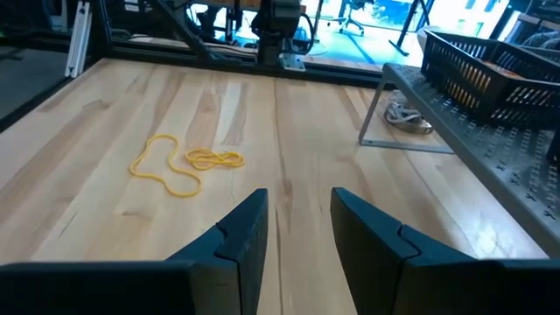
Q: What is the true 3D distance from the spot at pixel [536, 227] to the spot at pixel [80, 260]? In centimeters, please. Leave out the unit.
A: 35.2
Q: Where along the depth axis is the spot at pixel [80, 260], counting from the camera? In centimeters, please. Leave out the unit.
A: 25.3
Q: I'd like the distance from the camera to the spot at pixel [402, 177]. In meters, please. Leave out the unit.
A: 0.419
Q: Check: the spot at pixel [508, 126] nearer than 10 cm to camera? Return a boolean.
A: false
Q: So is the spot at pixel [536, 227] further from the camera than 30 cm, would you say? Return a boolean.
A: false
